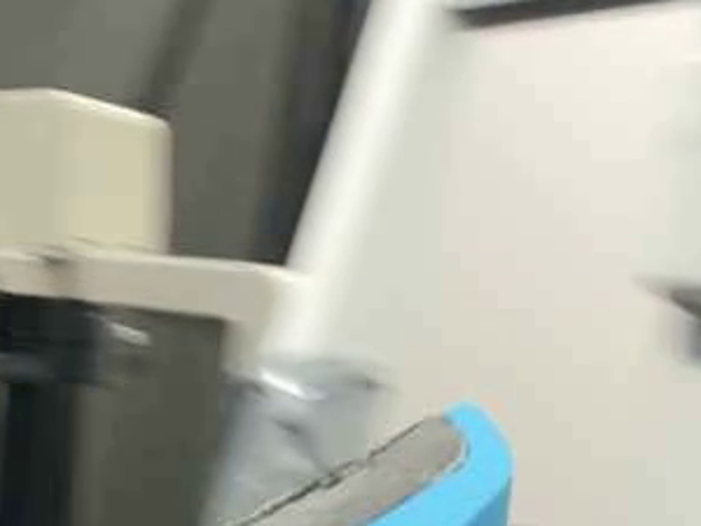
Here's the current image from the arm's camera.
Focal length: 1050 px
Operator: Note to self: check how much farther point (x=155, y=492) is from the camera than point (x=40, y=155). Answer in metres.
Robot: Approximately 0.645 m.
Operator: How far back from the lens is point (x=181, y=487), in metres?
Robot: Approximately 1.095 m.
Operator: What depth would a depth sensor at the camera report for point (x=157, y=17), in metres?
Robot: Approximately 1.038 m.
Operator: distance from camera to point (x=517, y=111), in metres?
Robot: Approximately 1.001 m.
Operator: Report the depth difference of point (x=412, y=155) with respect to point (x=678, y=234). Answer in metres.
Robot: Approximately 0.130 m.
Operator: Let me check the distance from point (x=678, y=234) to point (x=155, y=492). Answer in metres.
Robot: Approximately 0.908 m.
